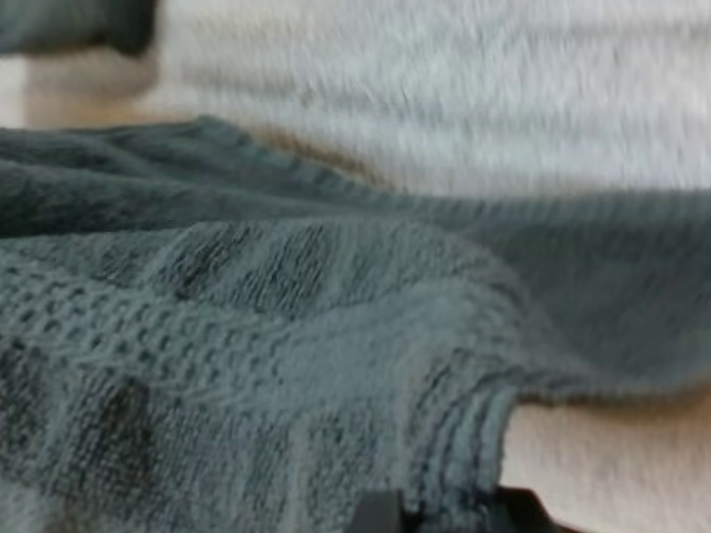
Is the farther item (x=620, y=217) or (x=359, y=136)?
(x=359, y=136)

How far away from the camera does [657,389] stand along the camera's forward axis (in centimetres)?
24.5

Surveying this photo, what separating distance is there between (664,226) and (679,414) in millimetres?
98

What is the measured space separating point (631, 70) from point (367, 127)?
0.130 meters

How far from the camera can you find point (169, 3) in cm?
51.7

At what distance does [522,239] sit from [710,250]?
6.8 centimetres

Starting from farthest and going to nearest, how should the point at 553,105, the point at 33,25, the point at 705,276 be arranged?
1. the point at 33,25
2. the point at 553,105
3. the point at 705,276

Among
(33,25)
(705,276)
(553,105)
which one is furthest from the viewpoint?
(33,25)

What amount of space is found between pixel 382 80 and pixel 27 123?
0.295m

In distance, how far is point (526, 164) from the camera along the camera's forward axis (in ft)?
1.196

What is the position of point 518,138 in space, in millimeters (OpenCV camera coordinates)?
(67, -53, 368)

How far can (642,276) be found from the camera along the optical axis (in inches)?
10.20

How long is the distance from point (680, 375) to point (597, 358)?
0.022 m

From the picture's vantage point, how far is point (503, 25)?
37.5cm

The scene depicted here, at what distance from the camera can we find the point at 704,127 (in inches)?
12.63

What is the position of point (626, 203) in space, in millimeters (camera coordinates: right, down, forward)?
(91, -21, 299)

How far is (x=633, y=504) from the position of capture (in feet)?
1.106

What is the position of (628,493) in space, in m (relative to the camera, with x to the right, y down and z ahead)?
(0.104, 0.087, 0.338)

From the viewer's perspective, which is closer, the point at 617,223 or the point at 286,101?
the point at 617,223

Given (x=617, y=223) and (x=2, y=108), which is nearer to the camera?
(x=617, y=223)

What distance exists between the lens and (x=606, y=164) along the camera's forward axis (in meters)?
0.343

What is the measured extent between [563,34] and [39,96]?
37.4 cm

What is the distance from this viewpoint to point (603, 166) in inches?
13.50
